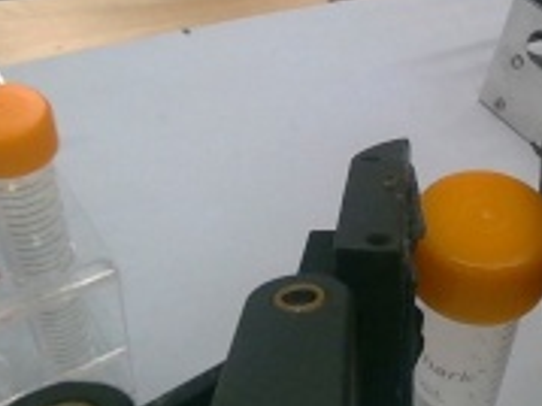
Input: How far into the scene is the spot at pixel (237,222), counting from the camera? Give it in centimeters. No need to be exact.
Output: 30
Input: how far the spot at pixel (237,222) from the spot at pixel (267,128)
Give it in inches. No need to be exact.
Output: 3
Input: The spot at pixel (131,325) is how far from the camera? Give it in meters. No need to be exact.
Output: 0.26
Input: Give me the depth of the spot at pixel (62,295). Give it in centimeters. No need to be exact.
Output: 19
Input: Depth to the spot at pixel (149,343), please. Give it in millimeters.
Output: 258
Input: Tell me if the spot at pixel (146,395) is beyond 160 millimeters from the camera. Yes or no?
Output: yes
